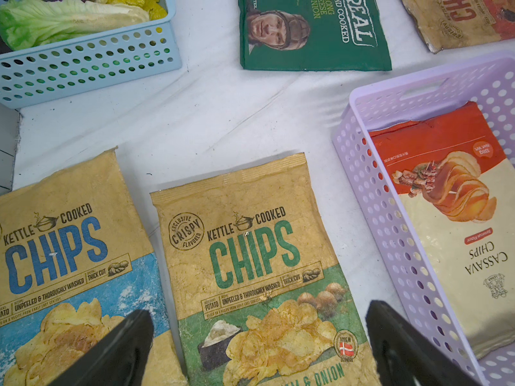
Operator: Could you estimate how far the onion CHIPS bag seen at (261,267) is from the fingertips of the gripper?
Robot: 176 mm
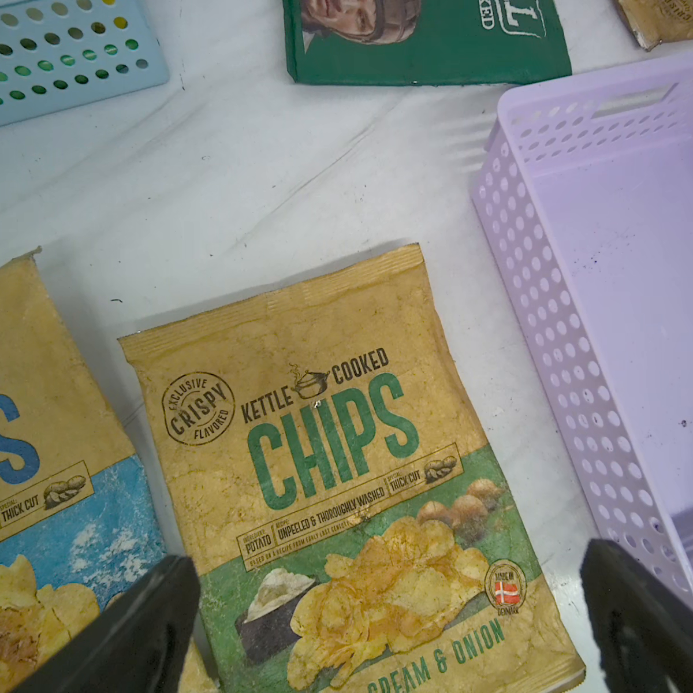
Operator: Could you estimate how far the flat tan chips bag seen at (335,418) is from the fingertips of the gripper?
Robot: 169 mm
